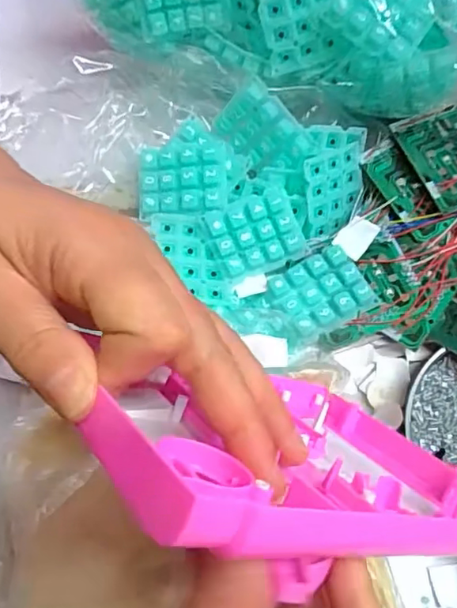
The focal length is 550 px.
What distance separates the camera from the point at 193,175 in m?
0.358

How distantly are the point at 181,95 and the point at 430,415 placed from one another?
0.889 ft

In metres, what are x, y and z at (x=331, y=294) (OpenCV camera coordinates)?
(0.064, -0.006, 0.337)

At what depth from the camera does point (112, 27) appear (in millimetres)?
375

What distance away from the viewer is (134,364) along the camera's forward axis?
16.3 centimetres

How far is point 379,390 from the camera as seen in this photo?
1.112 ft

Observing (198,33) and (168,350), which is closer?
(168,350)

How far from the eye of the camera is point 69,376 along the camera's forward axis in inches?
6.36

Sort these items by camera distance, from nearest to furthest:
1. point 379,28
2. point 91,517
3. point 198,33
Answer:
point 91,517, point 379,28, point 198,33

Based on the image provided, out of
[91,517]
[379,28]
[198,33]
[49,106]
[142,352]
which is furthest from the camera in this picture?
[49,106]

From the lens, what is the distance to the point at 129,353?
0.161 m

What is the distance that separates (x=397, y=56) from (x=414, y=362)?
18.7 cm

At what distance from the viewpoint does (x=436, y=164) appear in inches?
14.16

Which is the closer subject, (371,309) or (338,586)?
(338,586)

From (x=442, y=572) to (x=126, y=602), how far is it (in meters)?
0.170

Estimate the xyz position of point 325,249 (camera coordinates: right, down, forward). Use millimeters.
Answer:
(62, -35, 352)

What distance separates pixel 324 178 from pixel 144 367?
234 mm

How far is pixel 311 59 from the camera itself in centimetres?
35.6

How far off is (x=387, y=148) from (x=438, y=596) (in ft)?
0.917

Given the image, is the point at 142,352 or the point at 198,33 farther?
the point at 198,33

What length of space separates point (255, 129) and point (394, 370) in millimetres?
179

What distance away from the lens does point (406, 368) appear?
1.117 feet

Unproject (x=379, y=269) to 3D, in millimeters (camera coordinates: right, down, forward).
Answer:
(97, -22, 350)
